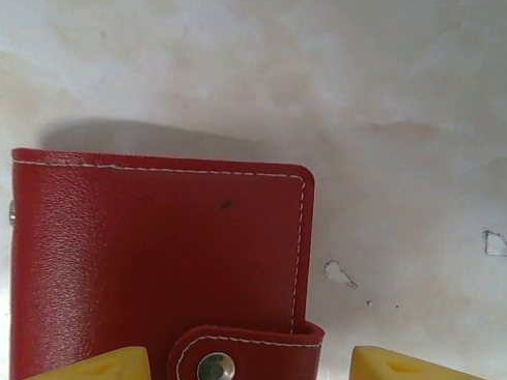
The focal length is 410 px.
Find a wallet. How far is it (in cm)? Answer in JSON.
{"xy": [156, 260], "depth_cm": 9.9}
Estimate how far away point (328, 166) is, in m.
0.118
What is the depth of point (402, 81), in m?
0.117
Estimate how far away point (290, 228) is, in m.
0.103
